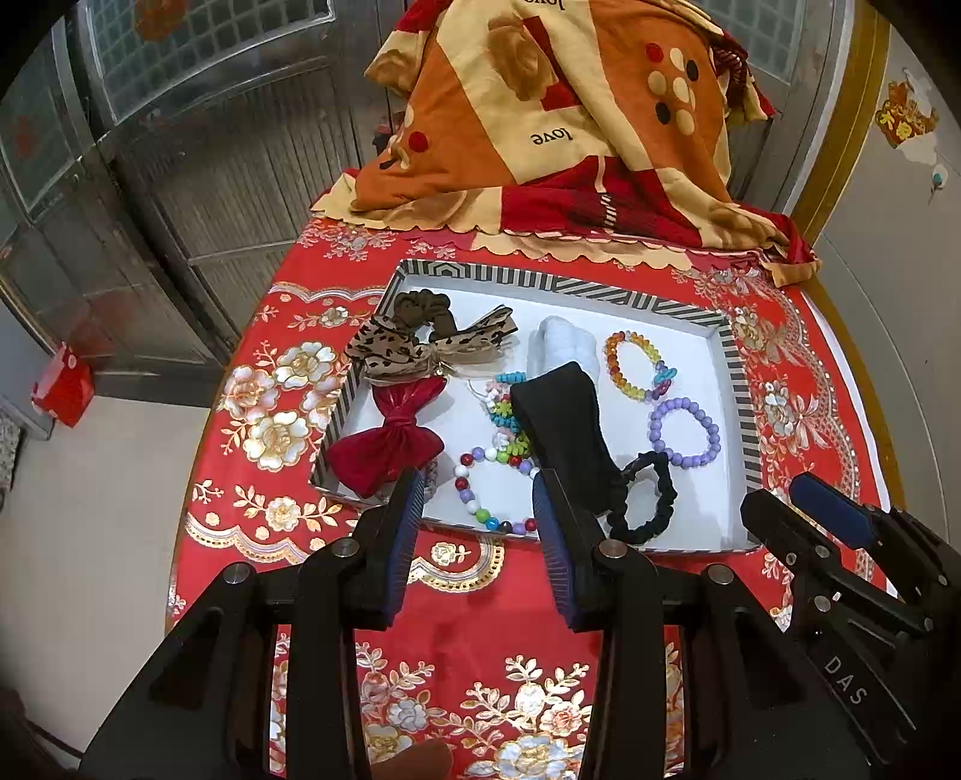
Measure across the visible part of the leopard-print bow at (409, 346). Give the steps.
True size ≈ 12.8 cm
Endpoints: (345, 351), (502, 340)
Size in the image = sqrt((502 - 345)^2 + (351 - 340)^2) = 157 px
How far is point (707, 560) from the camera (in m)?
0.22
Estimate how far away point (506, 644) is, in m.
0.20
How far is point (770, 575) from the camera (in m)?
0.21
